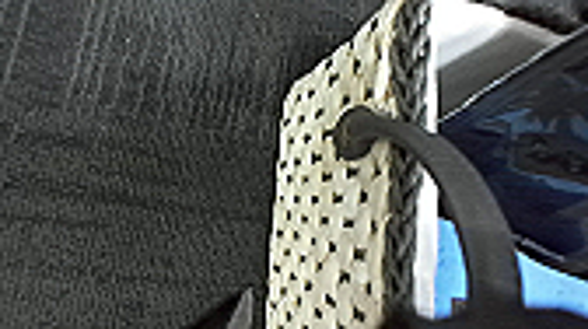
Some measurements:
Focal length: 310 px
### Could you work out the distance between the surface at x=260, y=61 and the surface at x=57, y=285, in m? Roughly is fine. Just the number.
0.25

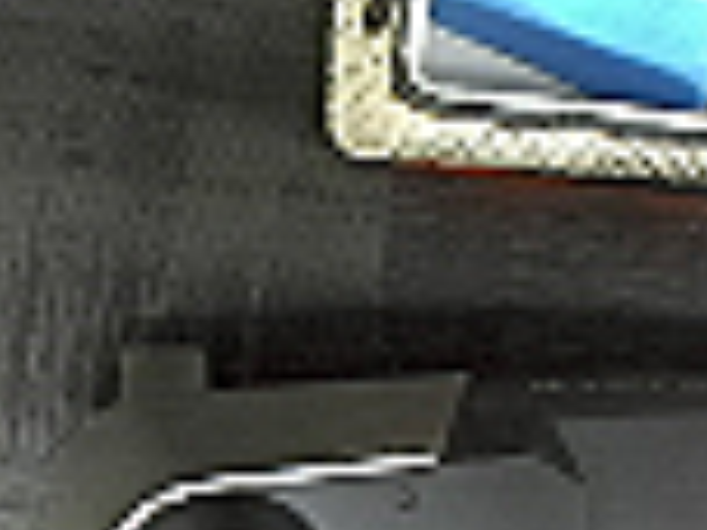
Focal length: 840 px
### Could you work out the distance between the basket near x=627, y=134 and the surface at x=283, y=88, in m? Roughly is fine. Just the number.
0.26

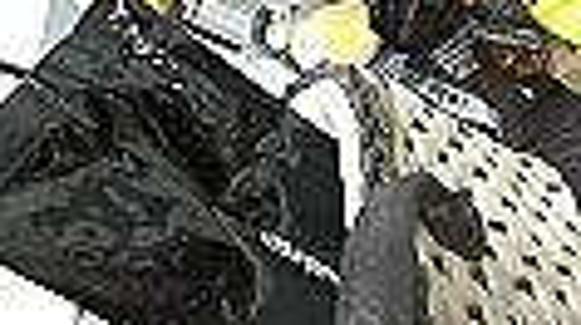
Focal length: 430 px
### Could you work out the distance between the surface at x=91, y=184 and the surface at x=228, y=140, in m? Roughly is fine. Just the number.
0.07

